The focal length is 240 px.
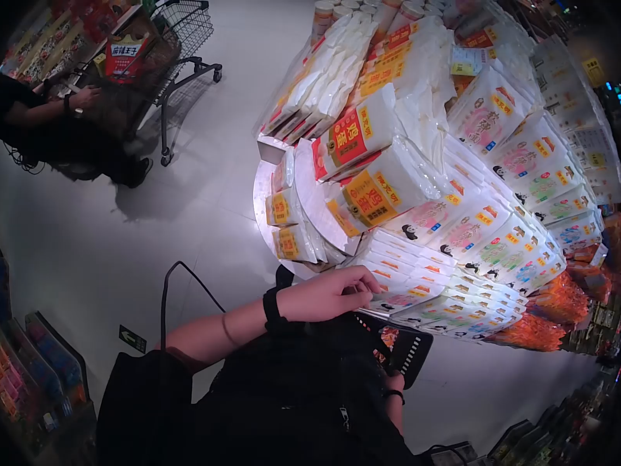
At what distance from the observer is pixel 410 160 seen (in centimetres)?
37.1

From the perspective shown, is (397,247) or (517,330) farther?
(517,330)

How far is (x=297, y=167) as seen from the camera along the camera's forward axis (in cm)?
61.8

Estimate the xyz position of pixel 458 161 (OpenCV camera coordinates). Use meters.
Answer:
(0.313, -0.153, 0.421)

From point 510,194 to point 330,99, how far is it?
521 millimetres

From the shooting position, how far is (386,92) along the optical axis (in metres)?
0.380

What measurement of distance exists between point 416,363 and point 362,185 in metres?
1.300

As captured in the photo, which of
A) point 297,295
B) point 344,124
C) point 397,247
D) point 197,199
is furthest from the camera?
point 197,199

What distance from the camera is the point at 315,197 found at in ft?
2.021

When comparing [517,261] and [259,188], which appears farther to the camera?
[259,188]

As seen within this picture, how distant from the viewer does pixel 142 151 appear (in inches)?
52.65

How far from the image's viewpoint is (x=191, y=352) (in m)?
0.314

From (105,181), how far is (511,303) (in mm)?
2456

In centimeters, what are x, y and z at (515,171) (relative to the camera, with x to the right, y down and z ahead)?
(50.0, -15.2, 40.7)

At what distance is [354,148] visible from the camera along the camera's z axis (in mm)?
473

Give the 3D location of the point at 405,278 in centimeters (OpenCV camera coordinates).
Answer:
(23.2, 11.1, 54.8)

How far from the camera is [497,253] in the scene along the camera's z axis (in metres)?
0.535

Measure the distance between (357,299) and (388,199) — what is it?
206 millimetres

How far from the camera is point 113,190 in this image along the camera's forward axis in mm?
1304

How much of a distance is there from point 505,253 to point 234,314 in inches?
28.40

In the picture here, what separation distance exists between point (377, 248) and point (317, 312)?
0.831 ft

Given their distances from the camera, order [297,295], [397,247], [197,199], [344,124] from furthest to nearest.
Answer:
[197,199] > [397,247] > [344,124] > [297,295]

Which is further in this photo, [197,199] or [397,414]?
[197,199]
